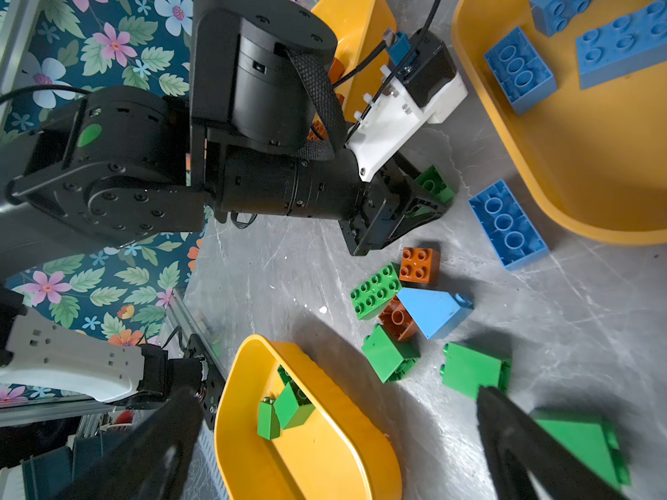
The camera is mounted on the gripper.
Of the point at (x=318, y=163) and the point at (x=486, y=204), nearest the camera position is the point at (x=318, y=163).
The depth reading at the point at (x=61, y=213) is 147 mm.
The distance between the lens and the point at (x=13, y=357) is 274 mm.
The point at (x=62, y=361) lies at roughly 321 mm from the camera.
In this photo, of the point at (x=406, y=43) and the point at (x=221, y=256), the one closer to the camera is the point at (x=406, y=43).
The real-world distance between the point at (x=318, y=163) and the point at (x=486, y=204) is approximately 146 mm.
